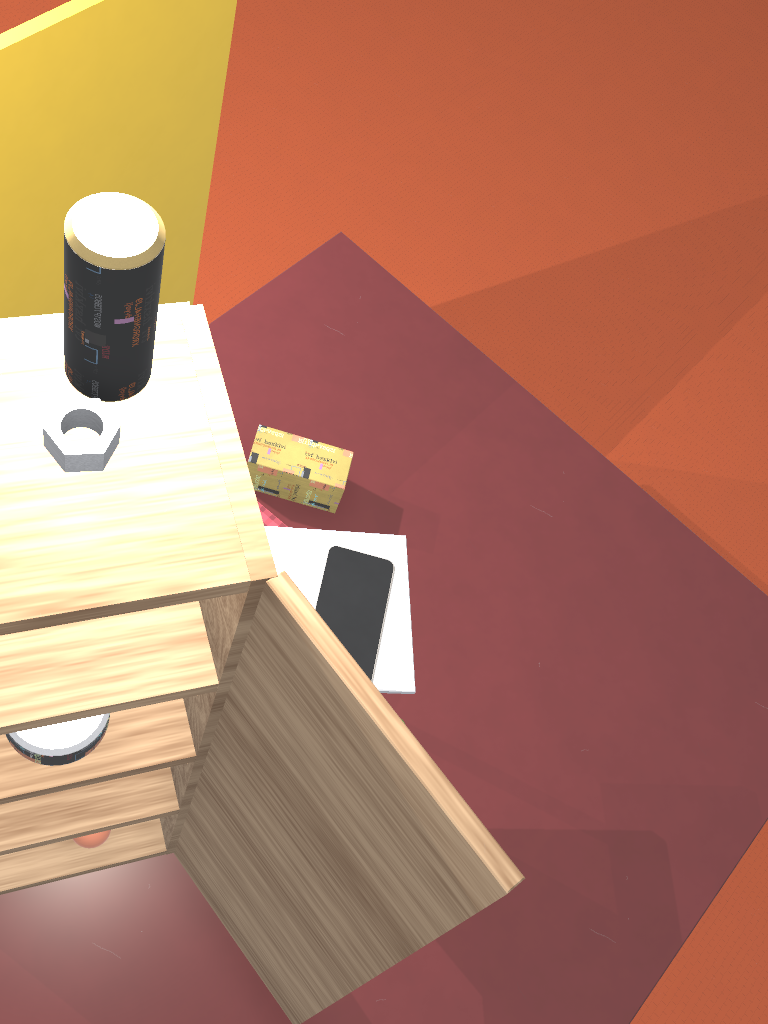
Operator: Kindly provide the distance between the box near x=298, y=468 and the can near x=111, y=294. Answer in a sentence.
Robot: The 3D distance between the box near x=298, y=468 and the can near x=111, y=294 comes to 2.8 ft.
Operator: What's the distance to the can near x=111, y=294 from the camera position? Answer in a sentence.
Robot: The can near x=111, y=294 appears at a camera distance of 2.1 ft.
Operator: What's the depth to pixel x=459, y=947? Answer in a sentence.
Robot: Pixel x=459, y=947 sits 4.3 ft from the camera.
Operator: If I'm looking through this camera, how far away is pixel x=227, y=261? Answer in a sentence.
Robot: Pixel x=227, y=261 sits 8.9 ft from the camera.
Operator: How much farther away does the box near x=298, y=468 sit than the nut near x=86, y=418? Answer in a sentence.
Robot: The depth of the box near x=298, y=468 exceeds that of the nut near x=86, y=418 by 2.6 ft.
